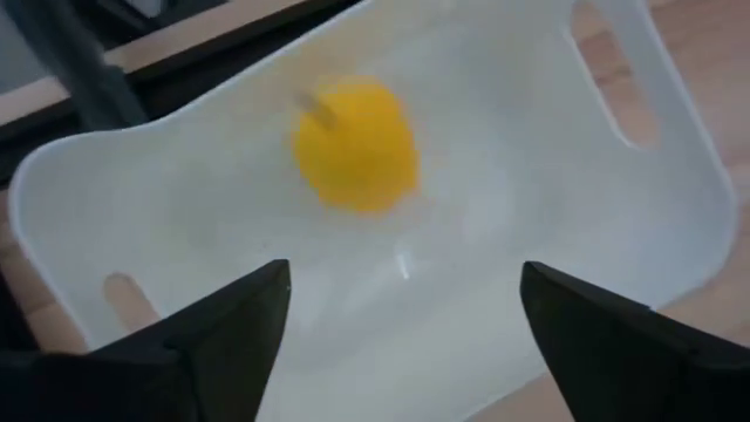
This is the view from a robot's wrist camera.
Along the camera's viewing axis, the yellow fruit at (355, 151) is 19.1 centimeters out.
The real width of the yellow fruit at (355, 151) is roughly 5.9 centimeters.
